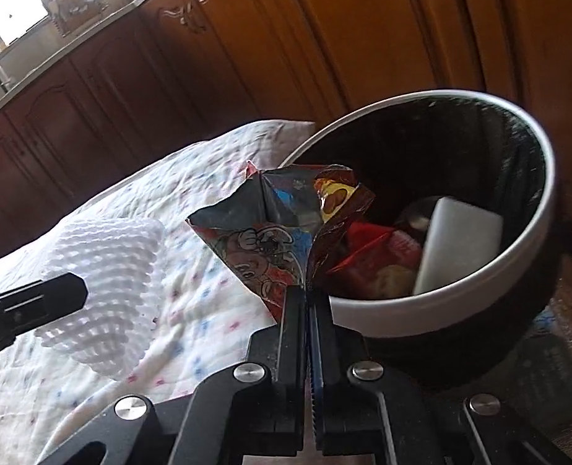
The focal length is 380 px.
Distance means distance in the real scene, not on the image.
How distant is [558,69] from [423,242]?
0.393 meters

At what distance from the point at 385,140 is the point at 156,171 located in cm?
30.5

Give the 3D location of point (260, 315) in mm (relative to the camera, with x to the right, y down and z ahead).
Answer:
(-15, 49, 222)

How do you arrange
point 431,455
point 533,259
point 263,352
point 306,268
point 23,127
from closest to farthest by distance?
point 431,455
point 263,352
point 306,268
point 533,259
point 23,127

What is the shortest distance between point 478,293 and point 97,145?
1.538 metres

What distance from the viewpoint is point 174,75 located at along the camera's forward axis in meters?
1.455

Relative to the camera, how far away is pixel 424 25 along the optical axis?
0.533m

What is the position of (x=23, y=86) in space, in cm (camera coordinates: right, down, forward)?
(-101.0, -52.5, 111.8)

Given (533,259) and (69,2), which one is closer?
(533,259)

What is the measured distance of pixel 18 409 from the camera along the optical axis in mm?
257

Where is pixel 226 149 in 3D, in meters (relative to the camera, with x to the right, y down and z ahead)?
(-0.065, -0.089, 0.405)

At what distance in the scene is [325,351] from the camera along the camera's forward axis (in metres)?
0.094

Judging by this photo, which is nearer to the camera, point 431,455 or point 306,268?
point 431,455

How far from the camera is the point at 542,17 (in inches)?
14.69

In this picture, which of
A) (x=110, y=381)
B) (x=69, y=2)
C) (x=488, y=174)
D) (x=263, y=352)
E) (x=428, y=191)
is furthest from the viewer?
(x=69, y=2)

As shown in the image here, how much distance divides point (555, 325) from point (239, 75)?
106.5 centimetres

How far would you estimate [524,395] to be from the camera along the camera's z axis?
279 mm

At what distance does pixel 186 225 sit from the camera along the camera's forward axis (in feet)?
1.102

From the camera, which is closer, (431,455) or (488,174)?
(431,455)

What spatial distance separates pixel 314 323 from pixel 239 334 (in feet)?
0.393

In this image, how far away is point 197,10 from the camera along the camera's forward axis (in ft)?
3.230

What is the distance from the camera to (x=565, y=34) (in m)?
0.364

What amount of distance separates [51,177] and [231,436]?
1569 mm
